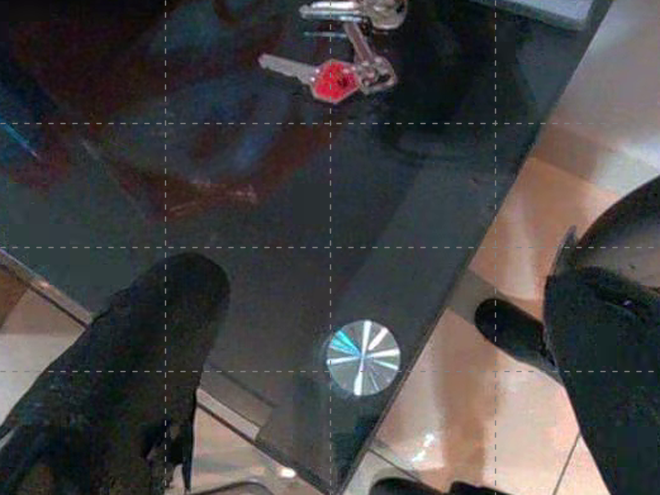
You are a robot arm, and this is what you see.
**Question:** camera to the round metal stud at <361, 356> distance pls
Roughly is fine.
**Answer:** 21 cm

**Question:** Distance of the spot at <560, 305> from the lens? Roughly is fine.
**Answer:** 9 cm

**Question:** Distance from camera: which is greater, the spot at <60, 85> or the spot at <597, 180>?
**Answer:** the spot at <597, 180>

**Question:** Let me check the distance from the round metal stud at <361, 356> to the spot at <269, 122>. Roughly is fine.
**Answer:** 11 cm

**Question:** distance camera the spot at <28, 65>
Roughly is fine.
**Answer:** 26 cm

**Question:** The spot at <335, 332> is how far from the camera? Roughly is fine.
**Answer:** 21 cm

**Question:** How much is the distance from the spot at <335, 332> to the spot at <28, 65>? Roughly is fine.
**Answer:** 21 cm

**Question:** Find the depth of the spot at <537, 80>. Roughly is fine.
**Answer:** 24 cm

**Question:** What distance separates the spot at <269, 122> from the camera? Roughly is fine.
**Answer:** 24 cm

